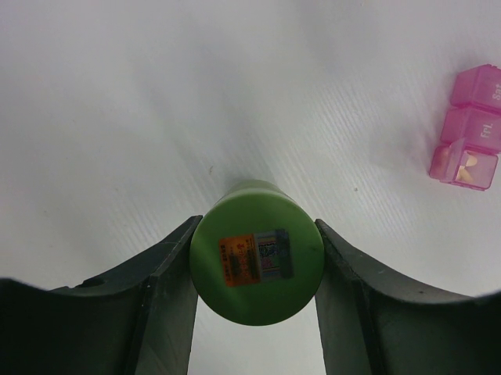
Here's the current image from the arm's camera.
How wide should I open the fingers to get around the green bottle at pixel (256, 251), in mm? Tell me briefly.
The span of the green bottle at pixel (256, 251) from edge to edge is 48 mm.
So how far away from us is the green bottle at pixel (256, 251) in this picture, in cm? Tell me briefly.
The green bottle at pixel (256, 251) has a depth from the camera of 10.8 cm.
